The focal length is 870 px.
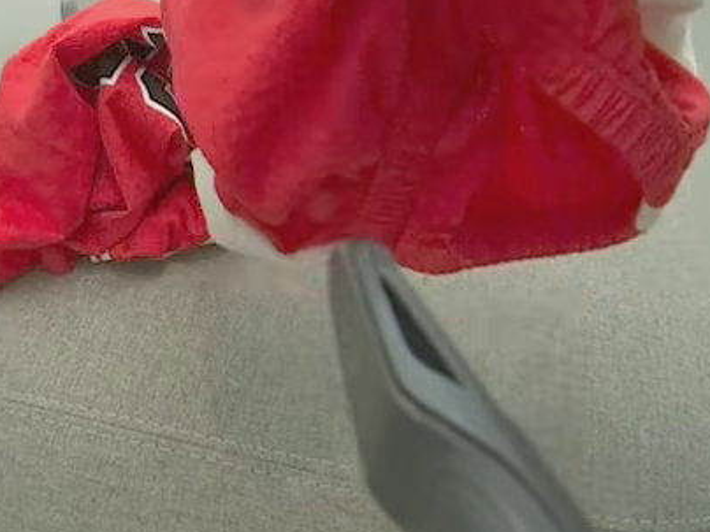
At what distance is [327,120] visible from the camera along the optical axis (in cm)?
22.8

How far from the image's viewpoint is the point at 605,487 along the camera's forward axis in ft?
1.109

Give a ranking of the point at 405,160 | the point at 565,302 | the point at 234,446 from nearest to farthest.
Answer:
the point at 405,160 < the point at 234,446 < the point at 565,302

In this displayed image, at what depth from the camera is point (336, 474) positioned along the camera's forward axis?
1.094ft

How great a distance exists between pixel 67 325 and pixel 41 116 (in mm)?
92

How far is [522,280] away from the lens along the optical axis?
0.407 meters

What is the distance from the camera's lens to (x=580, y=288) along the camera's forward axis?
40.9 cm

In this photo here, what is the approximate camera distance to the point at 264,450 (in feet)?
1.106

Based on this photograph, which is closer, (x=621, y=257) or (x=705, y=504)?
(x=705, y=504)

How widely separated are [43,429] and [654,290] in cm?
27.0

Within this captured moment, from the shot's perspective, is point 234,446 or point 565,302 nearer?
point 234,446

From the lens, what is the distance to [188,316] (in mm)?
371

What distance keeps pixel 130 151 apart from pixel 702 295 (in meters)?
0.258

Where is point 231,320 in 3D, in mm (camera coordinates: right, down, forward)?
(-52, 24, 371)

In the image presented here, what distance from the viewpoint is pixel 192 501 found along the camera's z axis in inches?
13.08

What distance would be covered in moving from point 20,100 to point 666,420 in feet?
0.933

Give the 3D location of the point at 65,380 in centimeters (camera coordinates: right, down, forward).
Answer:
(-11.8, 4.9, 34.8)
